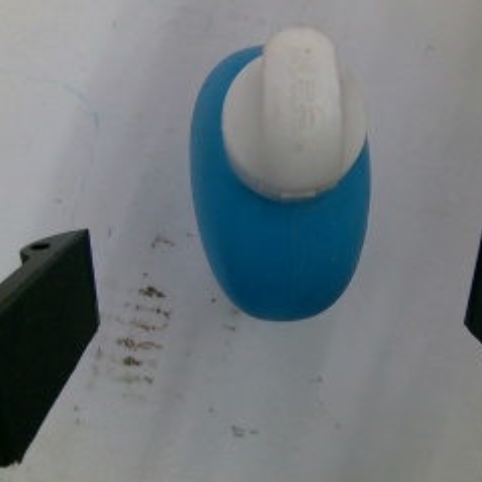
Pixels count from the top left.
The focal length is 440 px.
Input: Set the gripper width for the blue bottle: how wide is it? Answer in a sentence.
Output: The span of the blue bottle from edge to edge is 0.049 m.
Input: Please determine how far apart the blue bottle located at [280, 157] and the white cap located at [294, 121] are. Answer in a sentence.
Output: In the real scene, the blue bottle located at [280, 157] and the white cap located at [294, 121] are separated by 0.008 m, point to point.
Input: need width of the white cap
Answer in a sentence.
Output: The physical width of the white cap comes out to 0.031 m.
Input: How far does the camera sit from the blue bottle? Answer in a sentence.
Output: The picture puts the blue bottle at a depth of 0.093 m.
